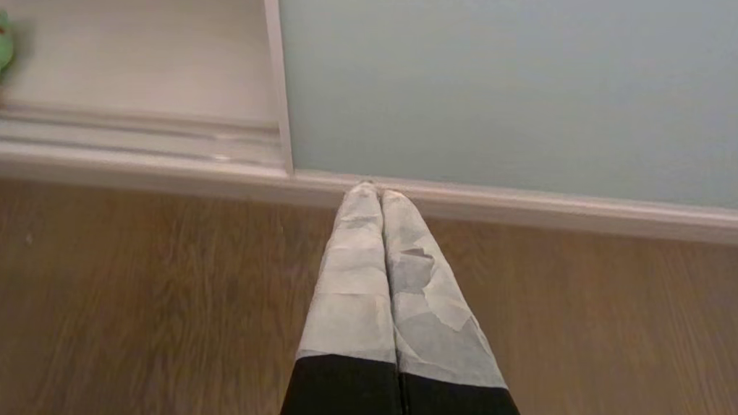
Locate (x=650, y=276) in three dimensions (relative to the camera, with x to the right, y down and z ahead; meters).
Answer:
(0.451, 0.112, 0.777)

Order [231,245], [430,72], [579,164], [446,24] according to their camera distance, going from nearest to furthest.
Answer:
[446,24], [430,72], [579,164], [231,245]

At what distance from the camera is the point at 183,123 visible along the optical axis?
747mm

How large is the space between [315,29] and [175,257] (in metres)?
0.429

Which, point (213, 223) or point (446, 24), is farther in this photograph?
point (213, 223)

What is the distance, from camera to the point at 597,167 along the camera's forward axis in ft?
2.180

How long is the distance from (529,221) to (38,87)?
33.18 inches

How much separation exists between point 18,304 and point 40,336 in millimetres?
65

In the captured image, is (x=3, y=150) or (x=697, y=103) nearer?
(x=697, y=103)

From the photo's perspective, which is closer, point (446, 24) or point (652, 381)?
point (446, 24)

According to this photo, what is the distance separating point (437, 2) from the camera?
1.480 feet

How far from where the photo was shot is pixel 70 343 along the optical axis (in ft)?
2.084

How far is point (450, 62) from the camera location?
514 millimetres

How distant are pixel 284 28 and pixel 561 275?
562 millimetres

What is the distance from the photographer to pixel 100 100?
2.439ft

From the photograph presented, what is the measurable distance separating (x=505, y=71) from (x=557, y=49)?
54 millimetres

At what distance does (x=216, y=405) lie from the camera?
0.620 meters

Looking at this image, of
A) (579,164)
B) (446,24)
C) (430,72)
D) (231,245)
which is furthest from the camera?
(231,245)

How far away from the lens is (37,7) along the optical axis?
2.681 ft

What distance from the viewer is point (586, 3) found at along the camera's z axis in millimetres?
450

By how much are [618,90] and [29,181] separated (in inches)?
34.53

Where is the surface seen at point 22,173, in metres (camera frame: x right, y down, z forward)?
(-0.579, -0.058, 0.735)

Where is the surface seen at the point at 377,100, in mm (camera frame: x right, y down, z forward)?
(9, -128, 568)
